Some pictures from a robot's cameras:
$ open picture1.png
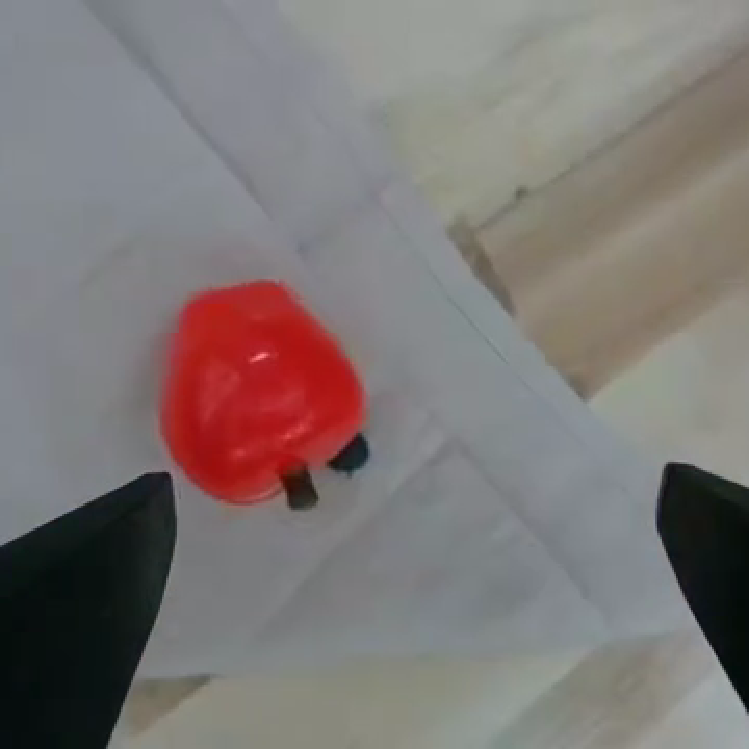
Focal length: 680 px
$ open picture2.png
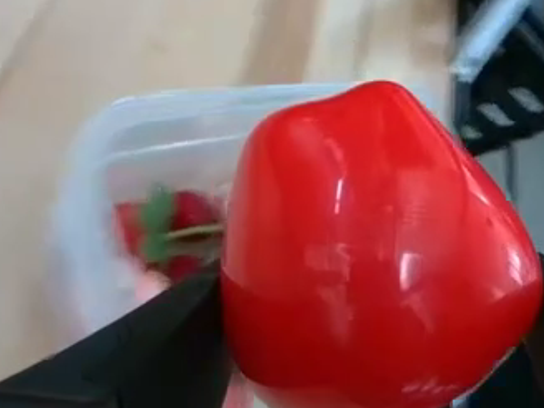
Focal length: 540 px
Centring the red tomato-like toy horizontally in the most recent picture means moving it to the left.
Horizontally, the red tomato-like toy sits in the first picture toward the left.
